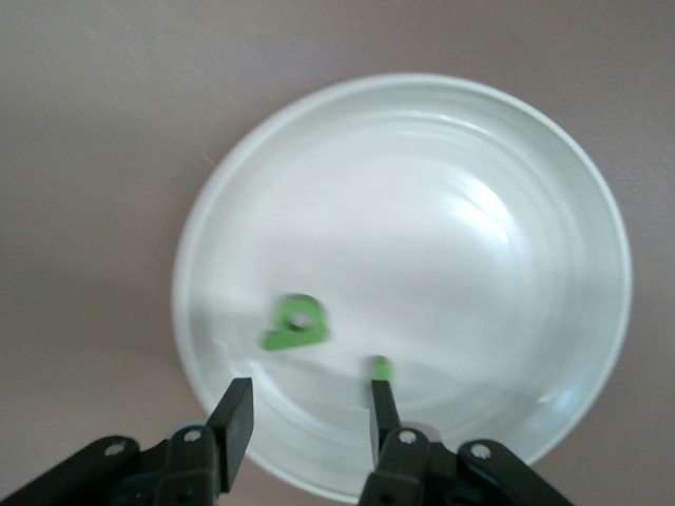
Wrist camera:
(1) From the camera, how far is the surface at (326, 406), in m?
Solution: 0.211 m
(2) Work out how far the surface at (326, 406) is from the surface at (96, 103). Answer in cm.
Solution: 18.1 cm
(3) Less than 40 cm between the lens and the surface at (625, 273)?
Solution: yes
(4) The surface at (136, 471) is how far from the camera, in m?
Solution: 0.108 m
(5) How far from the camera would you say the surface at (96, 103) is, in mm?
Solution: 181 mm
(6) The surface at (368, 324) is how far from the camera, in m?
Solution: 0.204 m
